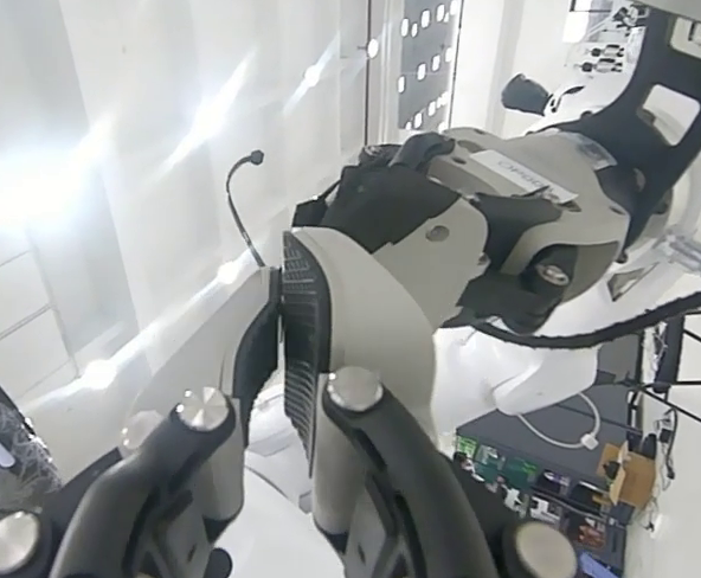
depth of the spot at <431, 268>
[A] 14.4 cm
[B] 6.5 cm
A
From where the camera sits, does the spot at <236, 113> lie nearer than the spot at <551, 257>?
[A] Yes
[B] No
B
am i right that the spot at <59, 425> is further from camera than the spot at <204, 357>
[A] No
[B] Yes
B
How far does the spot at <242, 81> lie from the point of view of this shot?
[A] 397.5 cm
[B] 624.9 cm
B
